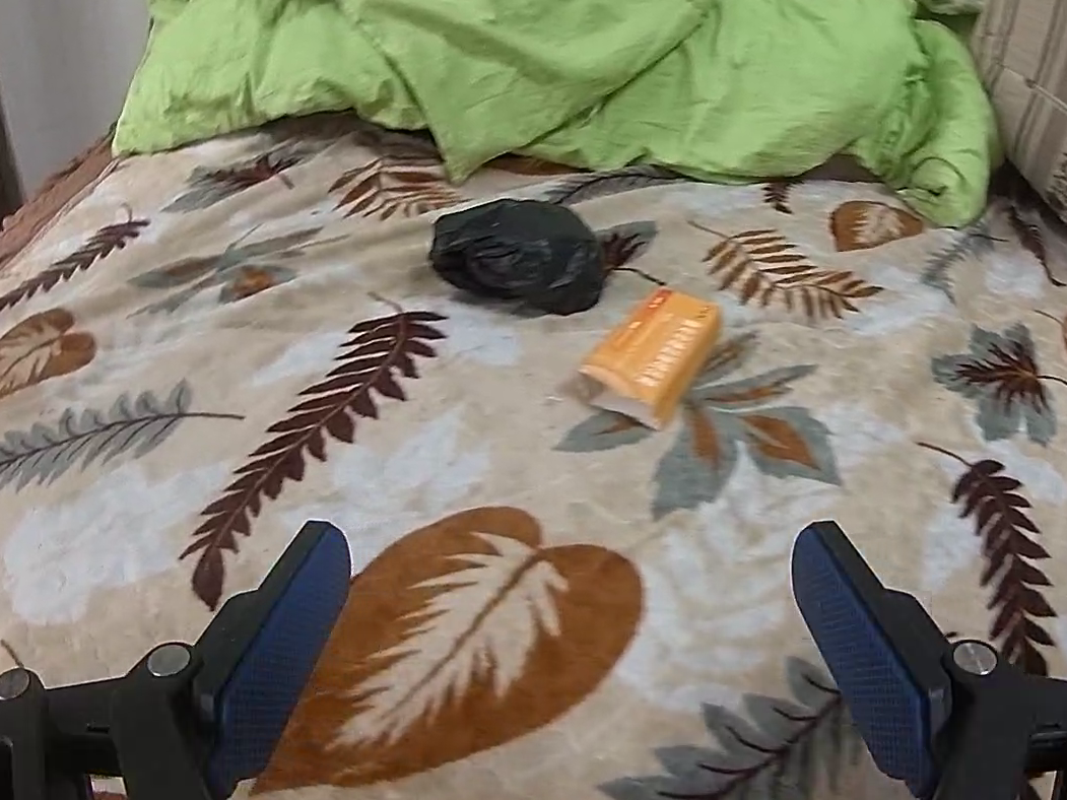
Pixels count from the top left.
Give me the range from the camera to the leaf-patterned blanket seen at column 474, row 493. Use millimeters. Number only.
295

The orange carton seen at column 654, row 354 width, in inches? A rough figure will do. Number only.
2

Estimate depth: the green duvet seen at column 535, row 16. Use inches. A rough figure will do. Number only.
22

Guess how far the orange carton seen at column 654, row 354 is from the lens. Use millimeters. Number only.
360

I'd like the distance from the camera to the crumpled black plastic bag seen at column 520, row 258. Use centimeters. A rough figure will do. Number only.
38

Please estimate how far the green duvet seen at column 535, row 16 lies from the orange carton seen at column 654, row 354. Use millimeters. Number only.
395

